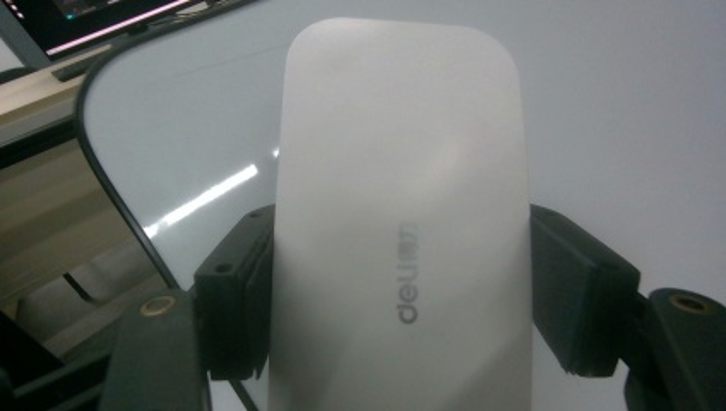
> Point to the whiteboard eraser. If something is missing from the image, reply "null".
x=398, y=223
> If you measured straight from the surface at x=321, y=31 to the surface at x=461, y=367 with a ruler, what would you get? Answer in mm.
87 millimeters
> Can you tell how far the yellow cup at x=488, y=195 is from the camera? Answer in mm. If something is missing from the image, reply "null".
null
